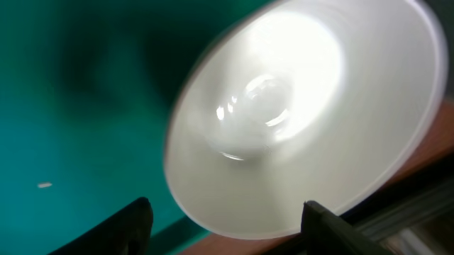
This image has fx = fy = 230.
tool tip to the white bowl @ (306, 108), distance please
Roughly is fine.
Around 81 millimetres

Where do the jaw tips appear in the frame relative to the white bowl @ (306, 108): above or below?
Below

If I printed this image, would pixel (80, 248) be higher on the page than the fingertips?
No

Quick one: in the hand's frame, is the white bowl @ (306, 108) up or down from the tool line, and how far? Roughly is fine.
Up 21 millimetres

